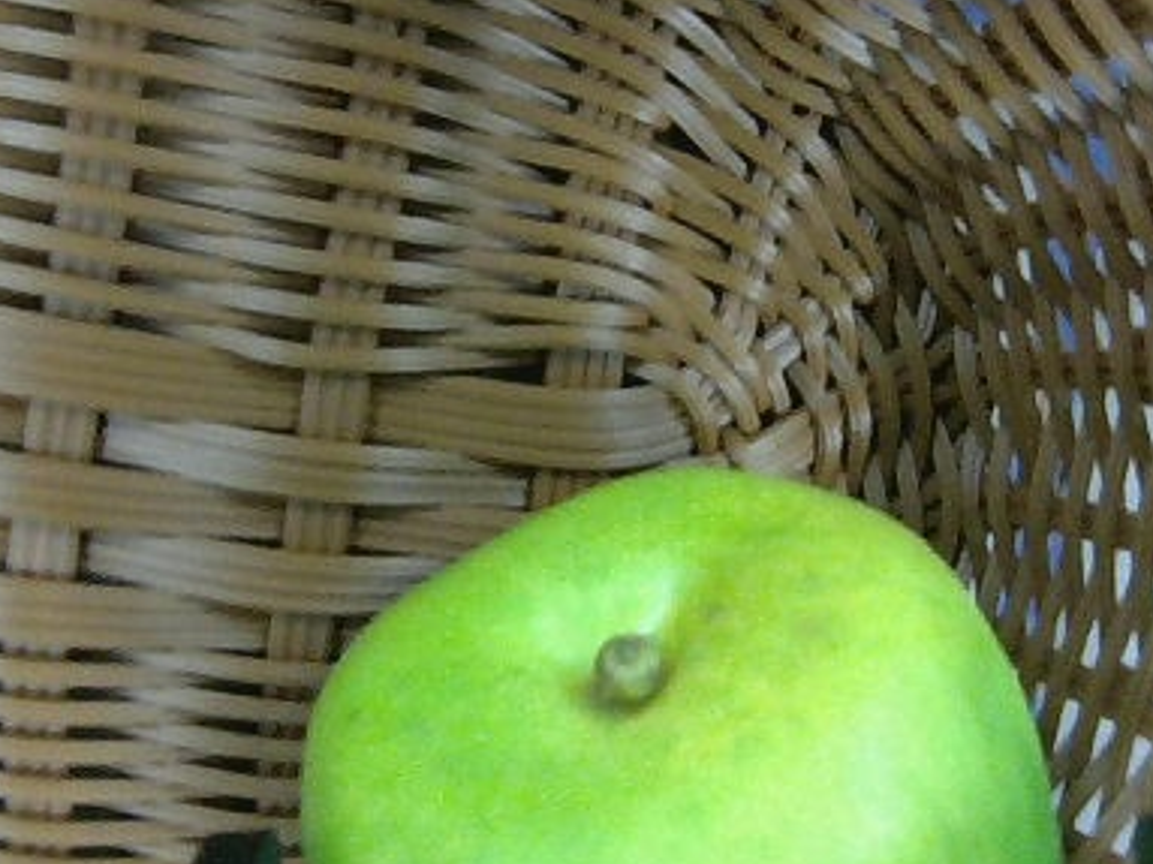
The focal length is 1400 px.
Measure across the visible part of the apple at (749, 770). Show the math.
Real size: about 8.1 cm
Opposite edges: (305, 770), (1043, 770)
Size in pixels = 1043 - 305 = 738 px
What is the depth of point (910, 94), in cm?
18.3
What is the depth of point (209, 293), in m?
0.18
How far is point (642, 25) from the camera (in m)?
0.19
